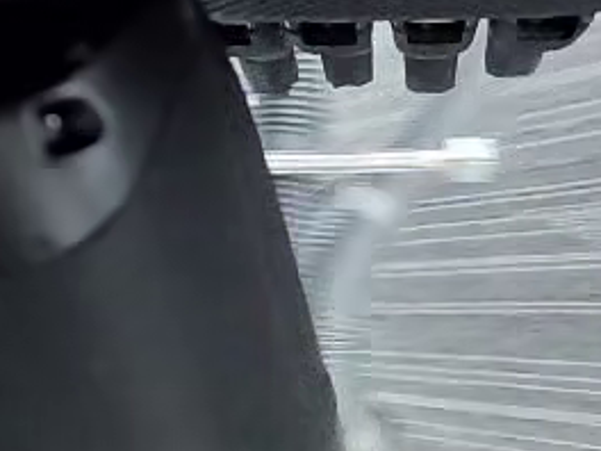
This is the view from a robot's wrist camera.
> Can you measure point (103,299) to point (46,436) in meters? Digits only.
0.012
> So which is further, point (533,256) or point (265,395)?
point (533,256)
> Tell me how far it is between point (486,356) and point (265,395). Report lengths in meters. Digits only.
0.737
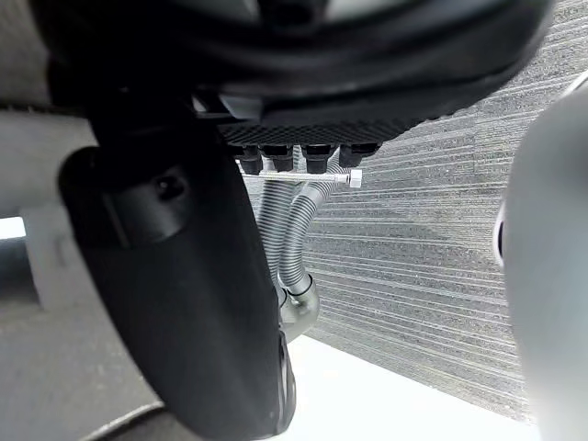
> Can you measure point (387,218) to point (291,31) in meters? Digits only.
0.709
> So which is further, point (213,246) or point (537,244)?
point (537,244)
> Tell me how far it is between point (255,309) and point (444,328). Report lengths in meters. Digits only.
0.724
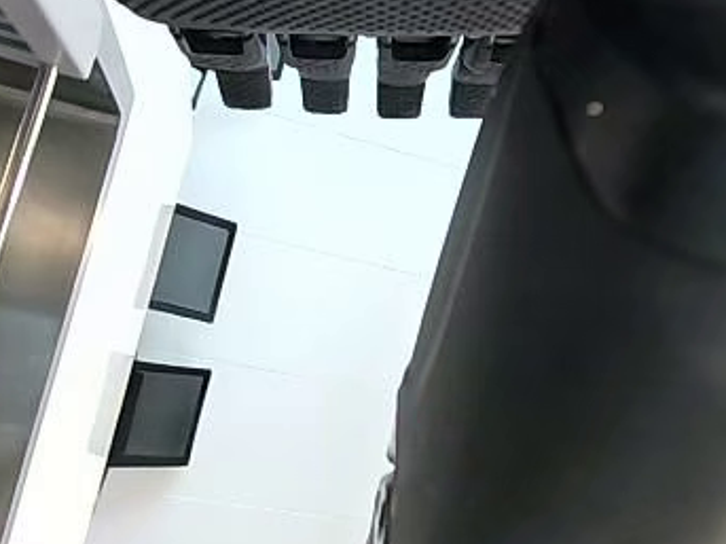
> Can you measure point (68,341) to point (629,121) in meters? Digits only.
0.411
> So which is further, point (418,540) or point (629,121)?
point (418,540)
> Tell me how far it is between point (485,523) and point (566,189). Report lengths in meters. Digits only.
0.034
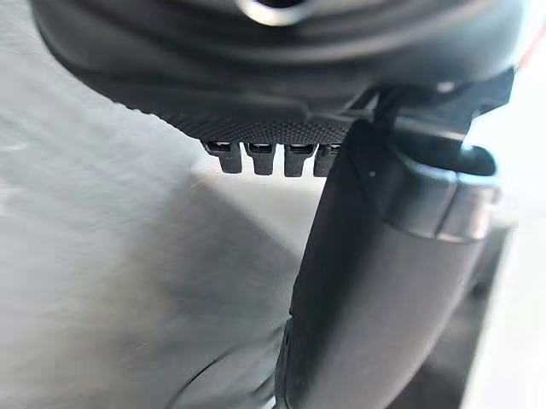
> Can you measure point (108,216) to point (287,326) in meters? Digits only.
0.678
> So which is further, point (287,326) or point (131,169)?
point (131,169)
> Tell me how far it is between point (13,249) and point (318,356). Report lengths in meters. Digits only.
0.678
